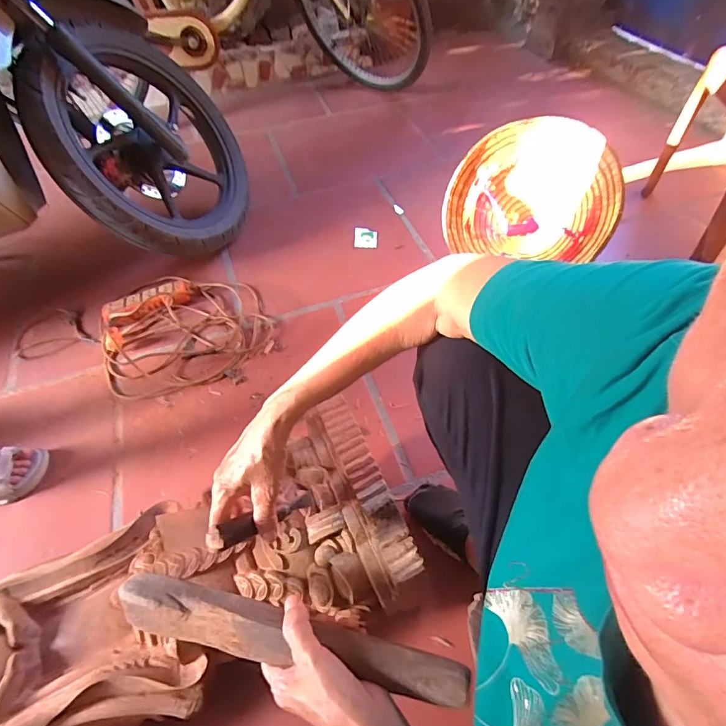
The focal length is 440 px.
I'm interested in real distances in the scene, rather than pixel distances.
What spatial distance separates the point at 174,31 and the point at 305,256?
82.2 cm

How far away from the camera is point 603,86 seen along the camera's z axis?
6.008 feet

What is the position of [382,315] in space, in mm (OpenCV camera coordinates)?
(22, -47, 446)

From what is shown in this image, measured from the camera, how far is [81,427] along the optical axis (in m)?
0.919

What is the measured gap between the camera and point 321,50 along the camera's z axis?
1.779m

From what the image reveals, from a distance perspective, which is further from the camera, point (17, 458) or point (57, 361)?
point (57, 361)

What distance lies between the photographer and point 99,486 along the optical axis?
834 mm

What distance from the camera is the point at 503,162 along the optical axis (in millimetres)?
1133

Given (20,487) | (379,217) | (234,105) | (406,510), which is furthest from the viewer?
(234,105)

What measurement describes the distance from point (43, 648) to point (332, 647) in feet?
1.386

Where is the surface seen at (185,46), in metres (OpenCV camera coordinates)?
(-0.538, -0.967, 1.430)

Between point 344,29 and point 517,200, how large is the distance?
3.791ft

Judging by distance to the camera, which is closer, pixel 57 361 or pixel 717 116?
pixel 57 361

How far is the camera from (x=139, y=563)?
0.568m

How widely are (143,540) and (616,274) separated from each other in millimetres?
651

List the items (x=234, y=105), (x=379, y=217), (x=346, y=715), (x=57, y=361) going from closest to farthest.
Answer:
(x=346, y=715) < (x=57, y=361) < (x=379, y=217) < (x=234, y=105)

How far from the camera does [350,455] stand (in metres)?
0.585

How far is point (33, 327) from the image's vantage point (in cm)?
108.5

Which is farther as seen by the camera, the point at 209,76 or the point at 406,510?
the point at 209,76

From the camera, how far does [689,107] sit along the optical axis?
3.640 ft

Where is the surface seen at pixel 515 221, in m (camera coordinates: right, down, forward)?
(0.419, -0.382, 1.185)

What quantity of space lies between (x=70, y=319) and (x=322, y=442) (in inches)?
33.17

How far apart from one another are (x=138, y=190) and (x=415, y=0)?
1090mm
